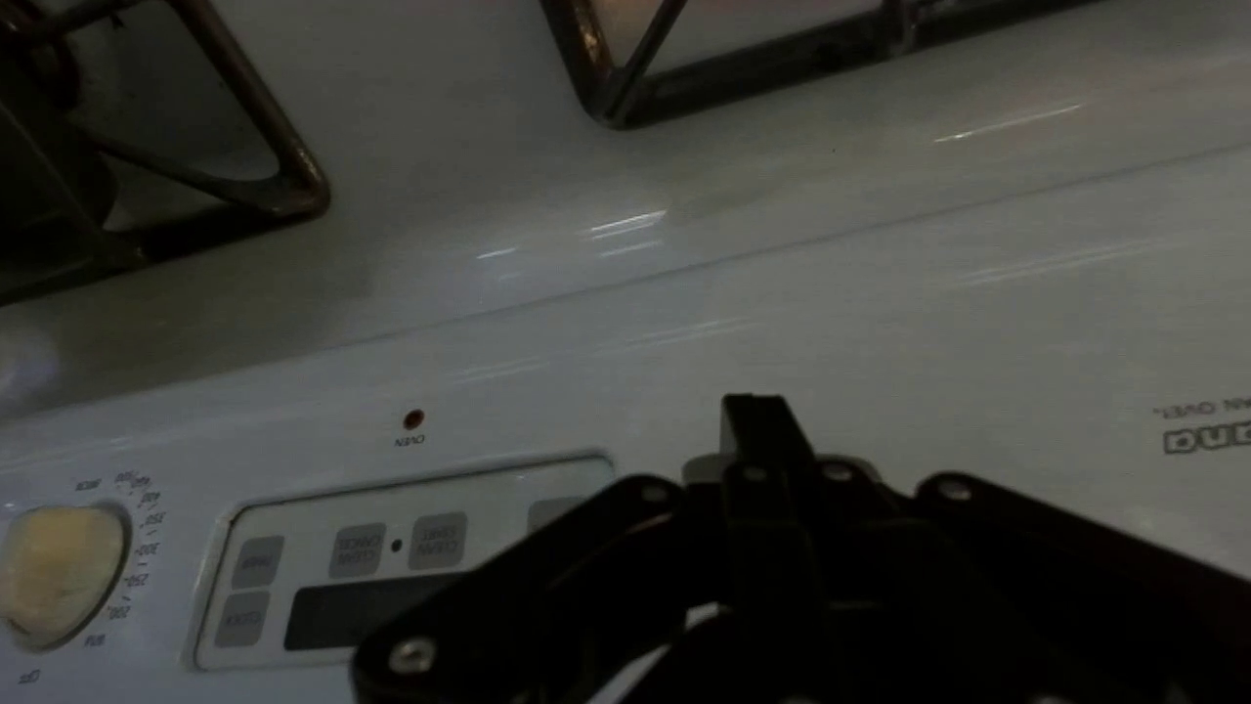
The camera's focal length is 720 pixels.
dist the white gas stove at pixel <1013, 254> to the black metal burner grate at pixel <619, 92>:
17 cm
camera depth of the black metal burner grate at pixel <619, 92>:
30 cm
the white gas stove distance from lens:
20 cm
